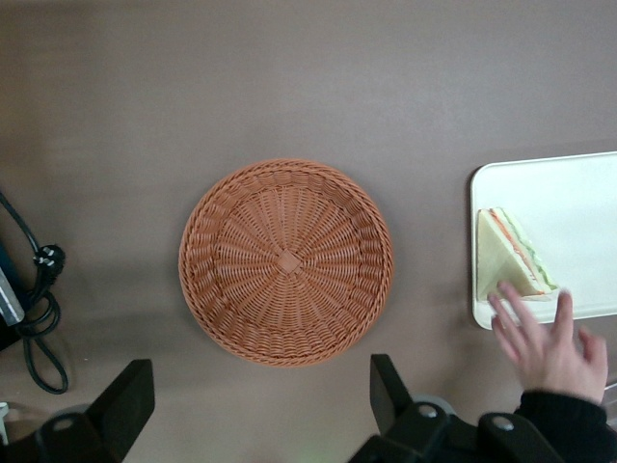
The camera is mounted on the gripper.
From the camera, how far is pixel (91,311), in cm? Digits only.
56.2
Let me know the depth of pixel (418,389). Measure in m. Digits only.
0.621
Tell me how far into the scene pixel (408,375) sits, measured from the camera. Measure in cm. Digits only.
61.5
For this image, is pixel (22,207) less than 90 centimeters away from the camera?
yes
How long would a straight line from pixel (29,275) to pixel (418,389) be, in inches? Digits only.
24.8
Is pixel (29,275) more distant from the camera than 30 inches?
no
